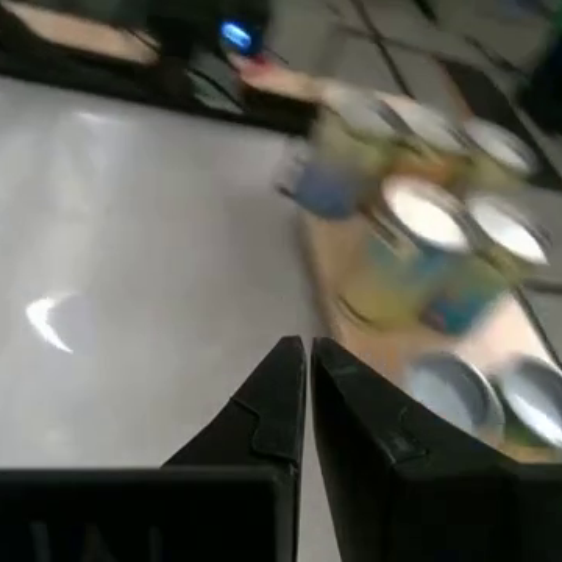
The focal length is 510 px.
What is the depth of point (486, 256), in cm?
35.7
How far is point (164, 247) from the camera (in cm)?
45.7
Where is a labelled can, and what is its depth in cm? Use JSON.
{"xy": [509, 239], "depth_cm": 35.8}
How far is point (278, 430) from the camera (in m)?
0.067
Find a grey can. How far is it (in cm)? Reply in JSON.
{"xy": [540, 395], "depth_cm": 33.0}
